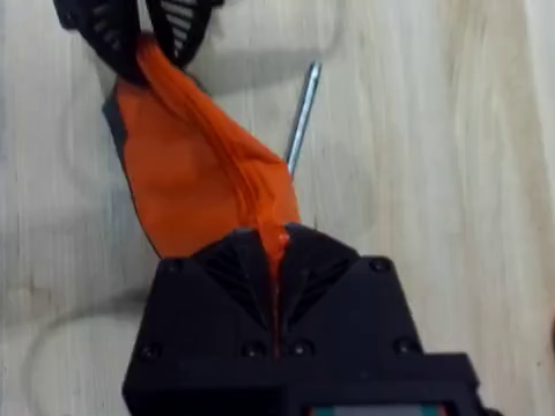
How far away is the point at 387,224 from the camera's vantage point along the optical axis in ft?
1.170

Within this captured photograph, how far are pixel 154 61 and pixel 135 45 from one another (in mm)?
21

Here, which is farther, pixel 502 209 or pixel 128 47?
pixel 502 209

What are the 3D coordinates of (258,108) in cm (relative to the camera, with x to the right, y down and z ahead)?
(-1.6, -8.2, 34.3)

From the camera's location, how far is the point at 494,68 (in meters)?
0.395

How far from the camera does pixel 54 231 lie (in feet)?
0.991

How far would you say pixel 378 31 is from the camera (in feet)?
1.224

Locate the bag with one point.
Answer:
(184, 164)

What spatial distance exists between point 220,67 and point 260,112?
0.160 feet

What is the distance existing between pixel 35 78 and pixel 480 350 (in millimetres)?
417

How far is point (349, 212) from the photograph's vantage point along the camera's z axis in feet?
1.151

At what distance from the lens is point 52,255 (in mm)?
300

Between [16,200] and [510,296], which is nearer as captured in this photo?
[16,200]

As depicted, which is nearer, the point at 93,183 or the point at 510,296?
the point at 93,183

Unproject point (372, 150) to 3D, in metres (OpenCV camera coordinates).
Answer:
(0.081, -0.049, 0.361)

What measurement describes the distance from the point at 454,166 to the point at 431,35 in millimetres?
123

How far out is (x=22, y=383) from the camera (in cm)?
28.8

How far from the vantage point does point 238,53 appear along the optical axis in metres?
0.344
